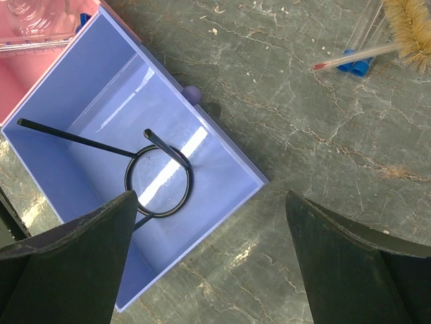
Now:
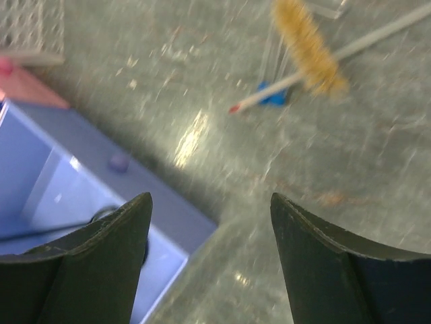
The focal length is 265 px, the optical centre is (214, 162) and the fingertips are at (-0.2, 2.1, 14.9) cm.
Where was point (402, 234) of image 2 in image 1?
out of view
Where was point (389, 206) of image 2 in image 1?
out of view
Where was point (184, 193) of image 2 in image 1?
[243, 142]
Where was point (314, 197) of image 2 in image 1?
[375, 168]
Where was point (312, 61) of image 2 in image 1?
[413, 30]
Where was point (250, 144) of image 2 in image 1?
[321, 107]
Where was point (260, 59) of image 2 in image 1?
[350, 30]
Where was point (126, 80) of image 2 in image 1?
[209, 26]
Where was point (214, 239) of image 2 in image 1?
[263, 194]
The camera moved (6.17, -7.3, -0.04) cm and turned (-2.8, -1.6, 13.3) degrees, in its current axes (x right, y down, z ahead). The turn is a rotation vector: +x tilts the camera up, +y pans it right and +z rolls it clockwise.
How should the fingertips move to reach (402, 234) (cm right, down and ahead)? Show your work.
Same point in image 1: out of view, so can't triangulate
Estimated depth ≈ 21.7 cm
Right of the camera ≈ 15.7 cm
Down from the camera ≈ 6.0 cm
From the fingertips = (right, down, depth) - fingertips = (15.7, 6.0, 21.7) - (-0.2, 2.1, 14.9) = (15.9, 3.9, 6.8) cm
Between the fingers? no
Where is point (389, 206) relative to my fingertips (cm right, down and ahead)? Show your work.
Same point in image 1: out of view, so can't triangulate
Estimated depth ≈ 21.8 cm
Right of the camera ≈ 14.6 cm
Down from the camera ≈ 3.7 cm
From the fingertips = (right, down, depth) - fingertips = (14.6, 3.7, 21.8) - (-0.2, 2.1, 14.9) = (14.8, 1.6, 6.9) cm
Between the fingers? no
